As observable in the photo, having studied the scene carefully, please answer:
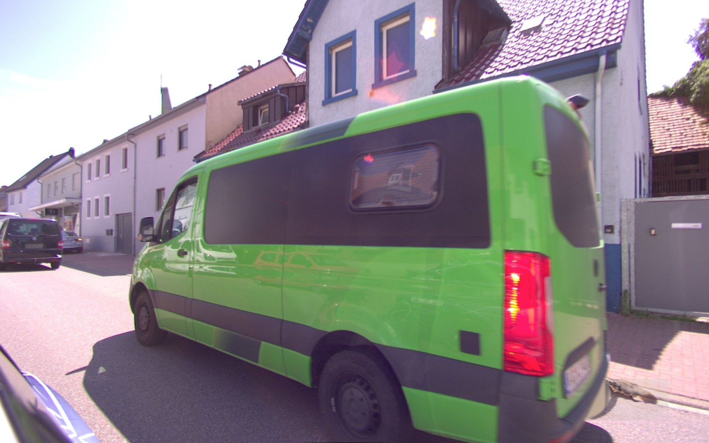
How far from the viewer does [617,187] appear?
1.53 m

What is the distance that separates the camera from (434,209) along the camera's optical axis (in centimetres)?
207

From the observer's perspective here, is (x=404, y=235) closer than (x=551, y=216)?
No

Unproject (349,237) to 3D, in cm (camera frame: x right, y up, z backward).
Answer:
(1, -11, -246)

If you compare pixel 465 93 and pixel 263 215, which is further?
pixel 263 215

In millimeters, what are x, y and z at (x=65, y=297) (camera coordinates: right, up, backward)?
(-6291, -1671, -8186)

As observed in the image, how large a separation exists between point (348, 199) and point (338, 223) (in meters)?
0.22

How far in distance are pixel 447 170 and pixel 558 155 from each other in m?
0.58

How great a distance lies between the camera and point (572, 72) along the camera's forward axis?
1722 mm

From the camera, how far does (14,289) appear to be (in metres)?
9.26

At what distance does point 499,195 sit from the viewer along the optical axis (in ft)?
6.07

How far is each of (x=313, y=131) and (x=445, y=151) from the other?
115 centimetres

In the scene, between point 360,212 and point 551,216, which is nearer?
point 551,216

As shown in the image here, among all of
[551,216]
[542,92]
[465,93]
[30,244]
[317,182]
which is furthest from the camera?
[30,244]

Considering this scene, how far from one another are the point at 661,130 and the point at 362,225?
153cm

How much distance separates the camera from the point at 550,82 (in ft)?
5.66

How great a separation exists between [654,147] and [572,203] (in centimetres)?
35

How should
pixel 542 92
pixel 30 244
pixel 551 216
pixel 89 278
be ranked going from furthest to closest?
pixel 30 244
pixel 89 278
pixel 542 92
pixel 551 216

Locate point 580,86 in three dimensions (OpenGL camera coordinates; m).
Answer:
(1.05, 0.59, -1.67)

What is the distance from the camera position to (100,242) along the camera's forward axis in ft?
81.5

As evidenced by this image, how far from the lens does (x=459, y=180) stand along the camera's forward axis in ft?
6.79

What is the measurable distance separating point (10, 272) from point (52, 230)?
6.36 ft

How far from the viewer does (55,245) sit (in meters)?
13.6
